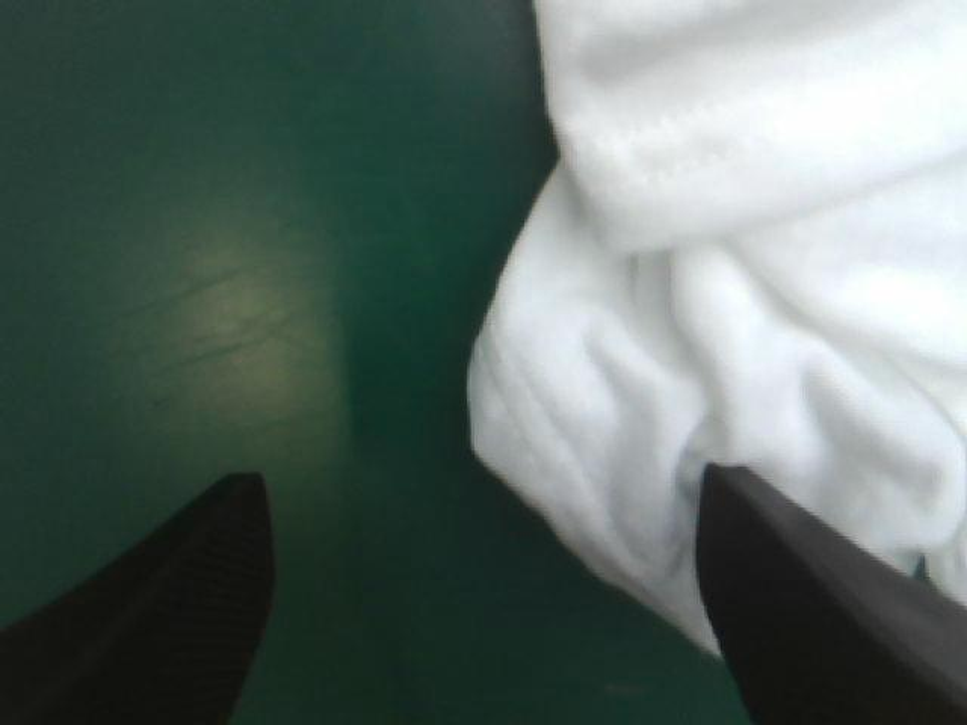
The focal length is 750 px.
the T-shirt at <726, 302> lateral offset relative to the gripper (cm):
right by 3.6
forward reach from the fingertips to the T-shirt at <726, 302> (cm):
0.6
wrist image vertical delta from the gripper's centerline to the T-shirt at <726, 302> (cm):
up by 3.5
